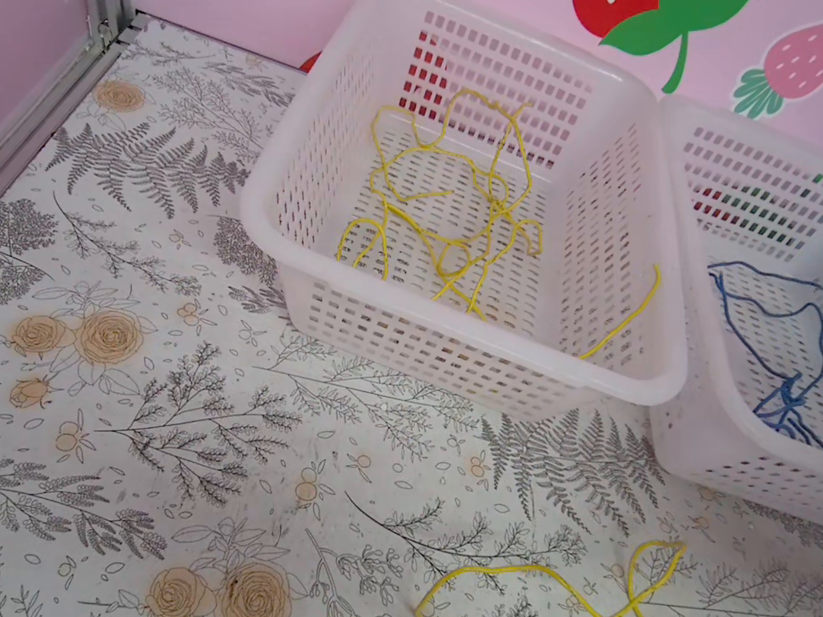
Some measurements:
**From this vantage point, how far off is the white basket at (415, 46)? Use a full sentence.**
The distance between the lens and the white basket at (415, 46) is 49.3 cm.

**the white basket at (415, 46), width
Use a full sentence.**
The real width of the white basket at (415, 46) is roughly 26.6 cm.

